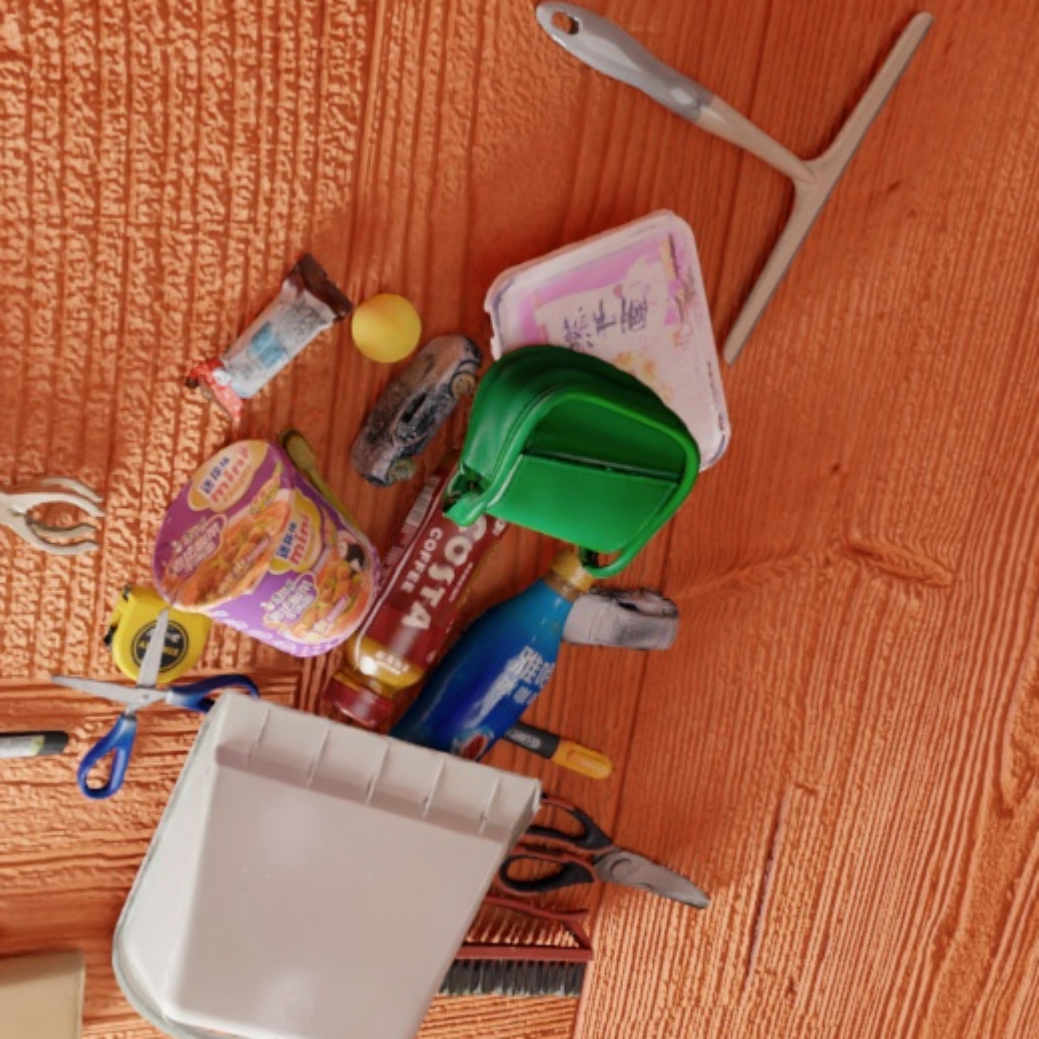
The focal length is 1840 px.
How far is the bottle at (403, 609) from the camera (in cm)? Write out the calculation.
Edge pixels: (457, 451), (327, 703)
Physical size ≈ 17.4 cm
Apparent size = √((457 - 327)² + (703 - 451)²) = 284 px
Depth = focal length · physical size / apparent size = 1840 · 17.4 / 284 = 112.7 cm
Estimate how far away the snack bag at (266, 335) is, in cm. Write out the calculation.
Edge pixels: (330, 278), (213, 400)
Physical size ≈ 9.8 cm
Apparent size = √((330 - 213)² + (400 - 278)²) = 169 px
Depth = focal length · physical size / apparent size = 1840 · 9.8 / 169 = 106.7 cm
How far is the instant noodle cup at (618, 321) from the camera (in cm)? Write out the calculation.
Edge pixels: (497, 275), (722, 456)
Physical size ≈ 17.6 cm
Apparent size = √((722 - 497)² + (456 - 275)²) = 289 px
Depth = focal length · physical size / apparent size = 1840 · 17.6 / 289 = 112.1 cm
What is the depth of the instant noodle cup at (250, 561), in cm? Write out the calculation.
Edge pixels: (167, 506), (376, 591)
Physical size ≈ 13.2 cm
Apparent size = √((376 - 167)² + (591 - 506)²) = 226 px
Depth = focal length · physical size / apparent size = 1840 · 13.2 / 226 = 107.5 cm
